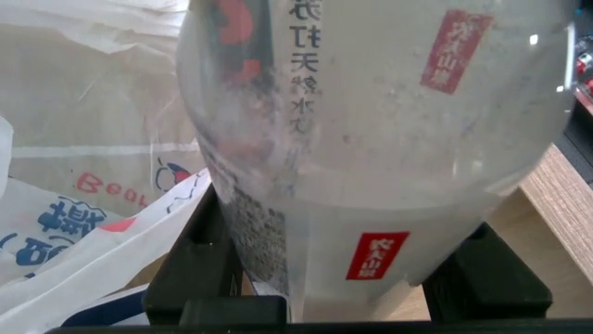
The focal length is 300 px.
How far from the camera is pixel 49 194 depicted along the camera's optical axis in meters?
0.21

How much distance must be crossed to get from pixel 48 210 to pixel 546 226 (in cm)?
29.7

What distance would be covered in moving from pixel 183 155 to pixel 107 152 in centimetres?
7.5

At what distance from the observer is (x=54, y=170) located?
22.4 cm

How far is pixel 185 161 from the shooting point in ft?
1.04

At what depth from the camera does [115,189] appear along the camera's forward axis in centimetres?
25.2

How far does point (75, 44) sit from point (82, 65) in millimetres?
18

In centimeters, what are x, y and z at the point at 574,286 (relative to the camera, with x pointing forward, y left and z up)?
(14.1, -13.1, -5.6)

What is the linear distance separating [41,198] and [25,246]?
0.03 metres

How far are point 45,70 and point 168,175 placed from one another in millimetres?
125

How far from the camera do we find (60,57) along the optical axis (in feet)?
0.76

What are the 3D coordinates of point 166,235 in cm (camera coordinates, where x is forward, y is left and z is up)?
(18.0, 7.7, -4.1)

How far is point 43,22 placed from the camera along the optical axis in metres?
0.22

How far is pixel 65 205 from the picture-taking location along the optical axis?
0.707ft

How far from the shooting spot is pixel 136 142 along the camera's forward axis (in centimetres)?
28.5

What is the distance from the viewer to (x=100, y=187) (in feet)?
0.80

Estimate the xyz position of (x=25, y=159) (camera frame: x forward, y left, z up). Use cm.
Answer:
(21.3, 19.3, 0.5)

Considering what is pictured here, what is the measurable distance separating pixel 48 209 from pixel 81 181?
0.111 ft
